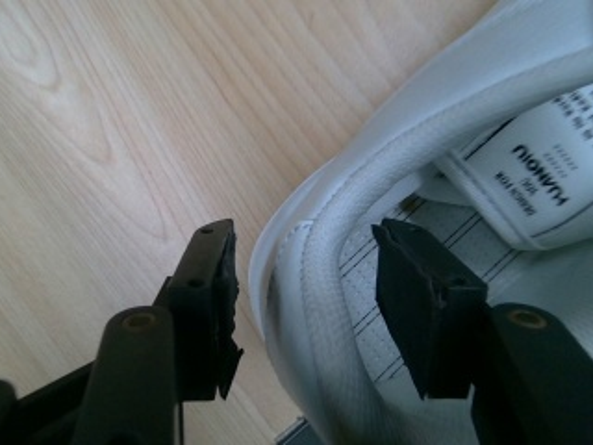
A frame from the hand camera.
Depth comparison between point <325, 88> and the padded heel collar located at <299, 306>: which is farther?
Point <325, 88>.
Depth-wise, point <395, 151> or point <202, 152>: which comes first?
Point <395, 151>.
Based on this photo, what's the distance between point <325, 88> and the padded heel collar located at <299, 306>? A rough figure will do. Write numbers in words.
Eleven centimetres.
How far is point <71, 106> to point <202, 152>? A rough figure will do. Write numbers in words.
Six centimetres.
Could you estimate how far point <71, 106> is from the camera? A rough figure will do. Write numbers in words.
Sixteen centimetres.
